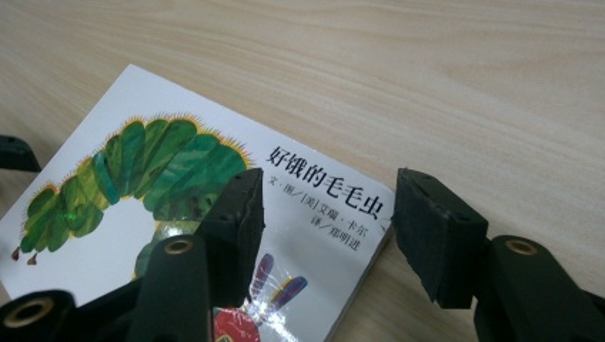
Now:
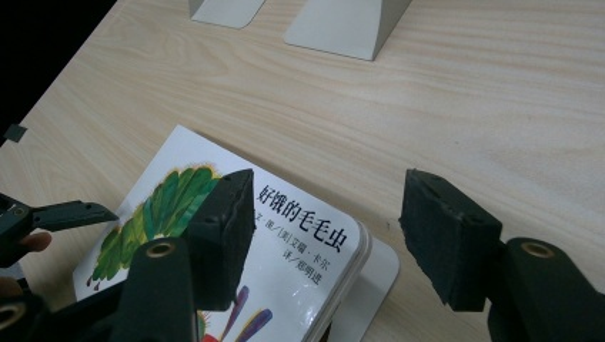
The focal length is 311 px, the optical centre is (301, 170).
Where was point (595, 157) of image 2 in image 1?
[548, 67]
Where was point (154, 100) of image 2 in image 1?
[88, 39]
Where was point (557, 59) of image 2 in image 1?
out of view
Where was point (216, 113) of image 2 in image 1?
[157, 48]
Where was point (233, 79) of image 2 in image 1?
[178, 13]
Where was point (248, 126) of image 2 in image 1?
[192, 59]
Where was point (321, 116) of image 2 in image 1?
[271, 44]
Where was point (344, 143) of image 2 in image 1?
[294, 69]
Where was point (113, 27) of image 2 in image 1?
out of view
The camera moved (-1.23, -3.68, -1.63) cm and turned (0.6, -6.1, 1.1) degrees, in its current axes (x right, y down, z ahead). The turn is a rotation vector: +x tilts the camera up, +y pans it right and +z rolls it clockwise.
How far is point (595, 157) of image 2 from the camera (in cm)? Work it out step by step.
Match in image 1: (548, 67)
Lens distortion: small
Without the rotation = (548, 67) rotated by (-0.6, 6.1, -1.1) degrees = (604, 55)
Disparity in y = 55 - 157 = -102 px
Pixels from centre = 55 - 170 = -115 px
Depth = (focal length * move down - pixels from centre * move ahead) / disparity = (311 * (-3.68) - (-115) * (-1.63)) / (-102) = (-1144.48 - 187.45) / (-102) = -1331.93 / (-102) = 13.1 cm
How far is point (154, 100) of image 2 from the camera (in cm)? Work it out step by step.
Match in image 1: (88, 39)
Lens distortion: small
Without the rotation = (88, 39) rotated by (-0.6, 6.1, -1.1) degrees = (132, 54)
Disparity in y = 54 - 100 = -46 px
Pixels from centre = 54 - 170 = -116 px
Depth = (focal length * move down - pixels from centre * move ahead) / disparity = (311 * (-3.68) - (-116) * (-1.63)) / (-46) = (-1144.48 - 189.08) / (-46) = -1333.56 / (-46) = 29.0 cm
